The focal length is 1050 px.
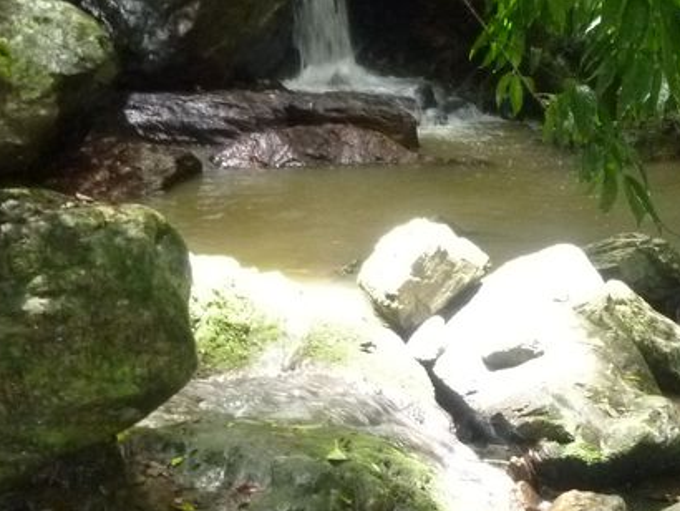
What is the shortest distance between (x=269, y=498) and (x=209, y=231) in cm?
570

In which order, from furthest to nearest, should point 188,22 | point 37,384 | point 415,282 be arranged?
point 188,22, point 415,282, point 37,384

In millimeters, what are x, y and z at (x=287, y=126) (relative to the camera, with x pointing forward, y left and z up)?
(12482, 560, 1478)

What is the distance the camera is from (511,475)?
5671 millimetres

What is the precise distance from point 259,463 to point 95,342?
1.19 metres

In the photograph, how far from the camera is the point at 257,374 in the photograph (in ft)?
20.1

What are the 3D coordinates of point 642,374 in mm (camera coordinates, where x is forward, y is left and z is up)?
(6367, -1879, -743)

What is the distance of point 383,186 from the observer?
11174 millimetres

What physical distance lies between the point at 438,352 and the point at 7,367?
3669mm

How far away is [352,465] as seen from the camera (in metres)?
4.48

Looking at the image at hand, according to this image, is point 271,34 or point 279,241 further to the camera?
point 271,34

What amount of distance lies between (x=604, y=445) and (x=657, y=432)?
344mm

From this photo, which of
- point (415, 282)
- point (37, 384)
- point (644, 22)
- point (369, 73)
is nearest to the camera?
point (644, 22)

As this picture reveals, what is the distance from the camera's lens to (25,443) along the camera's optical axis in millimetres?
3347

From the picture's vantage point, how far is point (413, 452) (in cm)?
554

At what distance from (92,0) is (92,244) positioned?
33.3 ft

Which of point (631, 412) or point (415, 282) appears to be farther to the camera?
point (415, 282)

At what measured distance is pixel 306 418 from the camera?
216 inches

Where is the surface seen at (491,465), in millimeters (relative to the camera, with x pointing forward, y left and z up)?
(5780, -840, -1162)

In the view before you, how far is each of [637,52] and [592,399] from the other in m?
3.65

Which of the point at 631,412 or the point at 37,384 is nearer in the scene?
the point at 37,384

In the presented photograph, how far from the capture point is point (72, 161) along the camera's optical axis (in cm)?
1116

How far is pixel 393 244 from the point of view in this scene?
7.56 metres
